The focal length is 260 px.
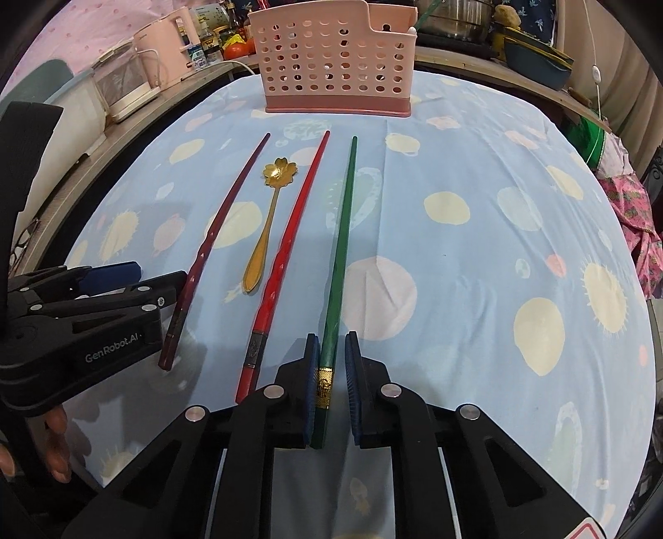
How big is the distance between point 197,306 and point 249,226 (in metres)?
0.067

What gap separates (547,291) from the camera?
126 mm

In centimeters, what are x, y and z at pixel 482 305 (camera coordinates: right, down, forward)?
(8.5, 1.5, 12.8)

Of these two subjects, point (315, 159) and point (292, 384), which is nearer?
point (292, 384)

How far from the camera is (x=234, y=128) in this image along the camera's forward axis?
263 mm

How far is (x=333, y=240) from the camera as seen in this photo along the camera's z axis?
0.524 feet

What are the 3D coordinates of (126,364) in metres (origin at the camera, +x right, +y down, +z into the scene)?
(-0.079, 0.033, 0.071)

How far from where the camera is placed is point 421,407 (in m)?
0.069

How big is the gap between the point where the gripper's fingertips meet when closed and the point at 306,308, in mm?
28

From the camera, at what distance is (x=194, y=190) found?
8.16 inches

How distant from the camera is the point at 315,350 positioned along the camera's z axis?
0.108 metres

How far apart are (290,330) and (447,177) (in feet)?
0.543

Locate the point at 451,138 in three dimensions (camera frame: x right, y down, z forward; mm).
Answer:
(121, -142, 214)

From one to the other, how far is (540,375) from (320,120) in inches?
11.81

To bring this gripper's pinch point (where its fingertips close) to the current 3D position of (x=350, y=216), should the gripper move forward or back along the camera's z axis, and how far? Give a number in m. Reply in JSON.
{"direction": "forward", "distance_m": 0.038}

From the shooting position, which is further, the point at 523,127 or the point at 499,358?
the point at 523,127

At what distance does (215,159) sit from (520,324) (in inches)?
11.79

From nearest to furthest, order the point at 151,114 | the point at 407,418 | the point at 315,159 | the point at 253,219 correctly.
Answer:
1. the point at 407,418
2. the point at 253,219
3. the point at 315,159
4. the point at 151,114

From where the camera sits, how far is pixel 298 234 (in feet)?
0.541

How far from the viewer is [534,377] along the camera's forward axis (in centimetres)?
10.3

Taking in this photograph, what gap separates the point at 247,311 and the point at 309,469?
0.300 feet

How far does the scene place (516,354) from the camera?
0.364 ft

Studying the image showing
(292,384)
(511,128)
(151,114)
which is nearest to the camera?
(292,384)

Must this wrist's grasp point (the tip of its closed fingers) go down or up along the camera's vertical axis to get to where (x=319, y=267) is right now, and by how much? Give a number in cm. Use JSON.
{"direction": "up", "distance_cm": 4.3}

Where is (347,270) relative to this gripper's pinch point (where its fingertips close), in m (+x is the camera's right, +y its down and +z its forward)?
(0.007, -0.041, 0.018)

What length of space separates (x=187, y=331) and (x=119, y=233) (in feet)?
0.539
